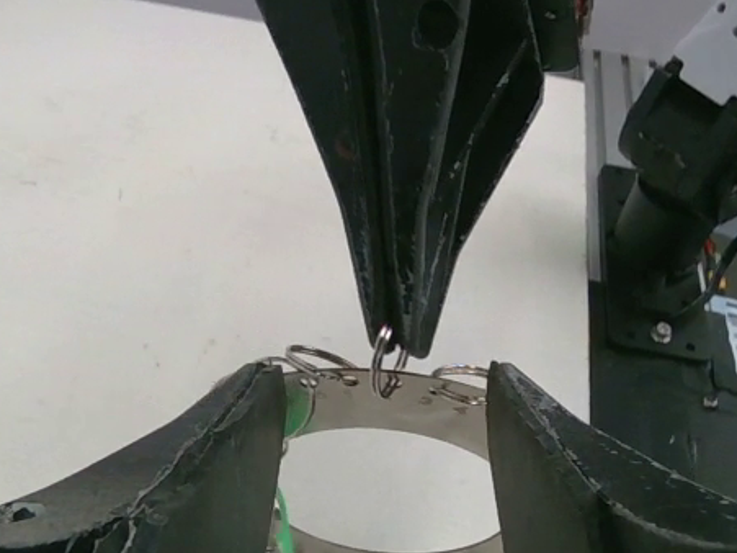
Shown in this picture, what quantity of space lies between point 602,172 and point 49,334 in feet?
1.417

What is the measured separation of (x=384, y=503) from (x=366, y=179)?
0.889 feet

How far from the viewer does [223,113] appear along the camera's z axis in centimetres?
60.1

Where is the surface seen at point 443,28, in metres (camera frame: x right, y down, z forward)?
(0.014, -0.046, 0.133)

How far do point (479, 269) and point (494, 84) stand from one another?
1.159 feet

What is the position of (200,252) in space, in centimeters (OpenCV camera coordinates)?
(-11.7, -1.6, 49.9)

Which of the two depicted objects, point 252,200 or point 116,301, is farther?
point 252,200

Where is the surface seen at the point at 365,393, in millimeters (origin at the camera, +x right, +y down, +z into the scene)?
(-1, 31, 191)

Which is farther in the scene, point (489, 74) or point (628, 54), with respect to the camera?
point (628, 54)

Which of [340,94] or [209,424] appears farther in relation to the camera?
[340,94]

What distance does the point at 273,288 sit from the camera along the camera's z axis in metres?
0.481

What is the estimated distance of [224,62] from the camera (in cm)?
65.1

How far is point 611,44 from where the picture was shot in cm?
72.2

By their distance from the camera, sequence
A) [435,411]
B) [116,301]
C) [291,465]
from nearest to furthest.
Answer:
1. [435,411]
2. [291,465]
3. [116,301]

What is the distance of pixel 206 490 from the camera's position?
0.089 meters

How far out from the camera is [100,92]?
608 mm

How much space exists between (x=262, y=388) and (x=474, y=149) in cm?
7.7

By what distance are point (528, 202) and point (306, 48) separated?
44.1cm

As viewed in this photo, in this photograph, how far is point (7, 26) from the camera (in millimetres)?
672

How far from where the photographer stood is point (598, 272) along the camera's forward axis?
51.2cm

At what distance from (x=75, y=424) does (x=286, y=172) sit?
246 millimetres

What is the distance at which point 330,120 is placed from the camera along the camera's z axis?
150mm

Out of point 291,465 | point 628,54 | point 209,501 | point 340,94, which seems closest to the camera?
point 209,501
